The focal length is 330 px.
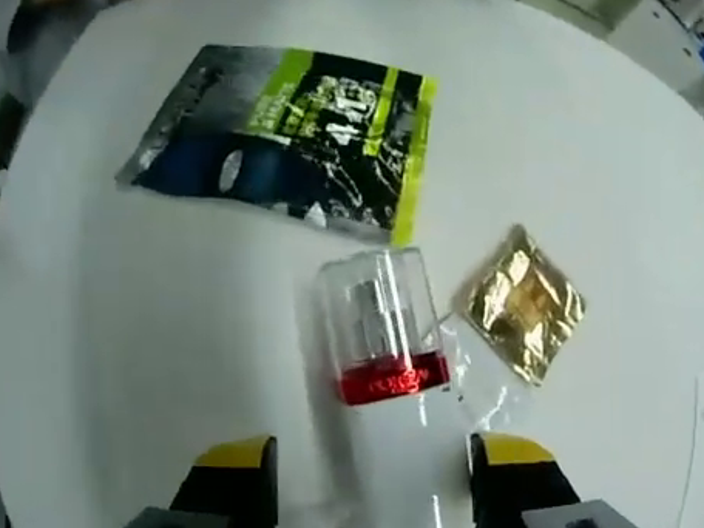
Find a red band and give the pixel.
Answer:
(382, 386)

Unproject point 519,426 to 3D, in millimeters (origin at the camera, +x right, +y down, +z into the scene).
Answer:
(83, 80, 132)

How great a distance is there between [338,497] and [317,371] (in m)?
0.059

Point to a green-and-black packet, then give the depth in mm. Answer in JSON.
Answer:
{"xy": [286, 132], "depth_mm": 159}

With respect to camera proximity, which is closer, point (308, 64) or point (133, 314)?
point (133, 314)

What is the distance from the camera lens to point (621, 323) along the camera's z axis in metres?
0.156

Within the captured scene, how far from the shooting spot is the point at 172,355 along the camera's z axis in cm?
12.7

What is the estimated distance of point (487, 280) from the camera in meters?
0.151

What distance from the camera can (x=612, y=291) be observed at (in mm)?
161

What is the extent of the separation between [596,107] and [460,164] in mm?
195

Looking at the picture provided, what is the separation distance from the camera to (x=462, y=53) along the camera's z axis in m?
0.204

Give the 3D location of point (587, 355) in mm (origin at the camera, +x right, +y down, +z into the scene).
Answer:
(135, 50, 147)

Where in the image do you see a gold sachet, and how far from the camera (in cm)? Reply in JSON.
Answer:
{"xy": [521, 301], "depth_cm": 14.9}

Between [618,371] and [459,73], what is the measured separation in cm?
22.7

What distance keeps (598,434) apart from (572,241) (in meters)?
0.121

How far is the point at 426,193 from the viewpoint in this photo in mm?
162

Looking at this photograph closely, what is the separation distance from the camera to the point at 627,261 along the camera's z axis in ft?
0.557

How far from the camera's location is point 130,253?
0.137 meters
